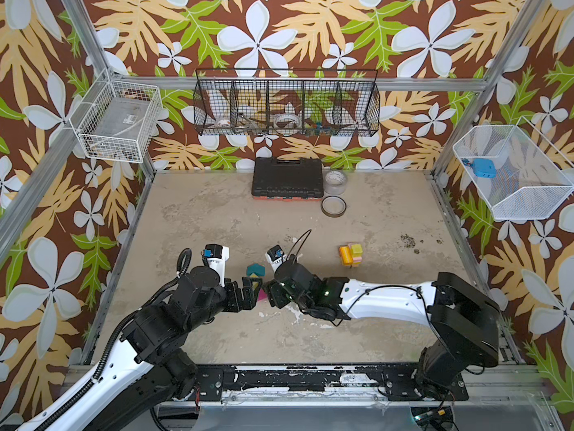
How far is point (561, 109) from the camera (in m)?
0.709
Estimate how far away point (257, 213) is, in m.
1.094
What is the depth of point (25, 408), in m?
0.638
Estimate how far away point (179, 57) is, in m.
0.897
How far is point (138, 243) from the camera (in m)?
1.050
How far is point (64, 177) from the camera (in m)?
0.762
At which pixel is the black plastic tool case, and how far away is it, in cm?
(272, 178), 115.5 cm
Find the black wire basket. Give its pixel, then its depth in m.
(243, 102), 0.990 m
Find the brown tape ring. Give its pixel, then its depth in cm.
(332, 206), 110.6 cm
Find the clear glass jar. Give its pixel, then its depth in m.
(334, 181), 1.187 m
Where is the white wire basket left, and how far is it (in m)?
(117, 121), 0.871 m
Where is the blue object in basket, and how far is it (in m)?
(483, 168), 0.877 m
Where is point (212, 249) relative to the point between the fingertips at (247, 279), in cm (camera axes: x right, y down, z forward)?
-6.8, -8.8, -8.6
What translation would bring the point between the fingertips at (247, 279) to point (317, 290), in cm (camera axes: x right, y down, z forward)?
15.8, 0.0, -8.4
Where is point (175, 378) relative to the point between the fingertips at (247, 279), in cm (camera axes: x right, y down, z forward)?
-14.3, 18.4, -9.4
